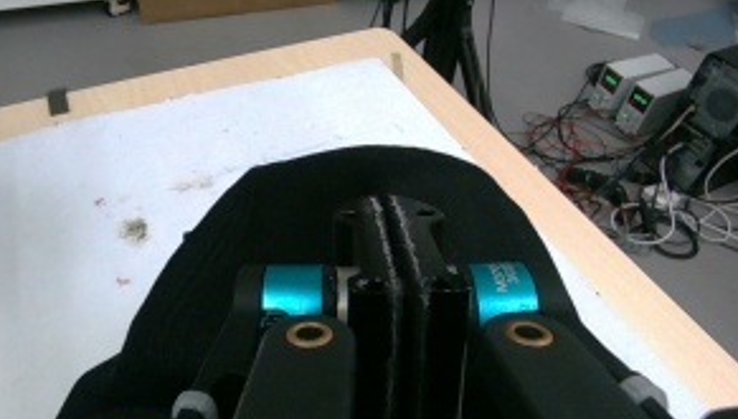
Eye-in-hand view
- Quick one: depth of the surface at <680, 54>? In centimeters, please.
- 214.0 centimetres
- Depth estimate for the surface at <693, 300>, please. In centimeters, please.
- 133.9 centimetres
- depth of the surface at <696, 356>
In centimeters, please.
- 45.4 centimetres
- How far is it from the surface at <696, 356> over to the surface at <361, 133>? In centimeters, please.
- 36.2 centimetres
- Say whether the surface at <729, 328> is located less than 98 centimetres from the camera that shot this.
- Nope
- Estimate depth: the surface at <361, 133>. In centimeters, please.
- 59.6 centimetres
